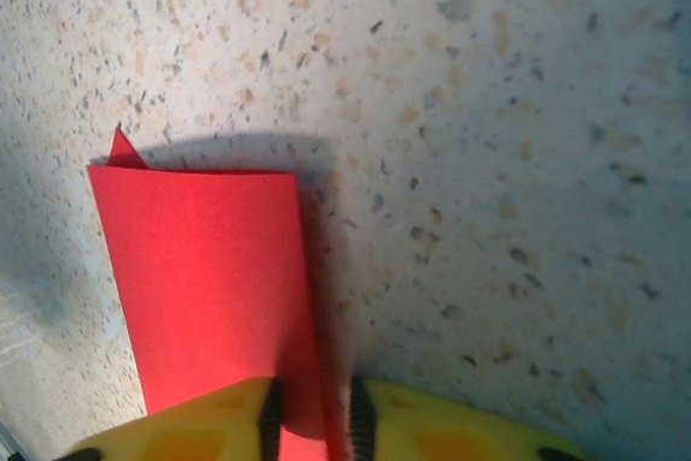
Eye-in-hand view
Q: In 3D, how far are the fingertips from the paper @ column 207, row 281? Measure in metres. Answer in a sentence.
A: The separation between the fingertips and the paper @ column 207, row 281 measures 0.039 m.
